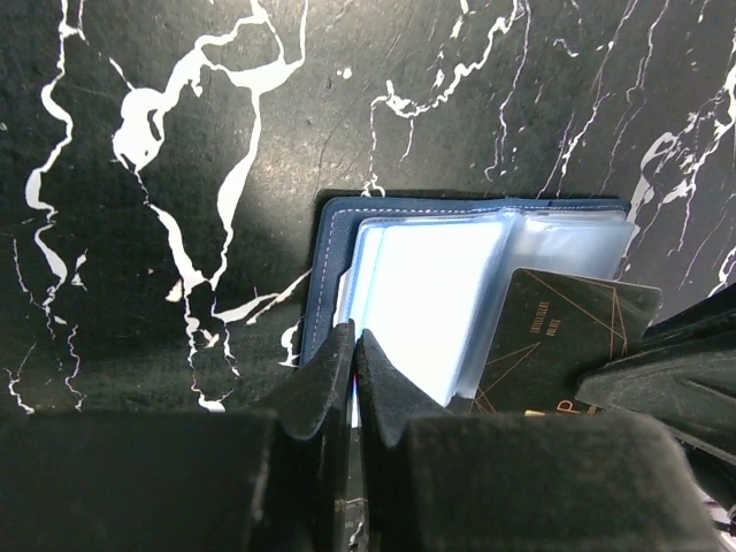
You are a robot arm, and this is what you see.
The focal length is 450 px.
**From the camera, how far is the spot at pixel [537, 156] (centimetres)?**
Approximately 17.5 centimetres

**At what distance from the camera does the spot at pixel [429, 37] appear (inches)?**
Approximately 5.2 inches

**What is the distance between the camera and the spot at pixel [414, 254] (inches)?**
Approximately 6.4 inches

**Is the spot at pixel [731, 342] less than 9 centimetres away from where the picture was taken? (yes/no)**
No

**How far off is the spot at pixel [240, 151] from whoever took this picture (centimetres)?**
Approximately 12.6 centimetres

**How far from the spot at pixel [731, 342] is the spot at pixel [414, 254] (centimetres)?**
Approximately 11.4 centimetres

